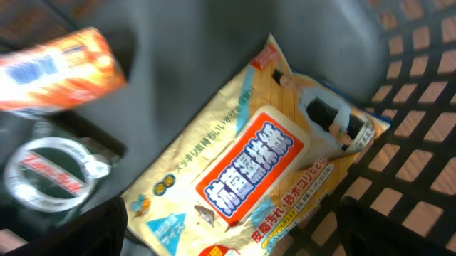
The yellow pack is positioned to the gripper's right.
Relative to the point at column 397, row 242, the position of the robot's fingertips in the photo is higher.
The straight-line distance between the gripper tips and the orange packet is 0.129 m.
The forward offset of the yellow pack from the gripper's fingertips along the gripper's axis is 0.077 m.
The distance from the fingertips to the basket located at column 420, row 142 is 0.159 m.
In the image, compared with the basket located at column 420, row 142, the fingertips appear lower.
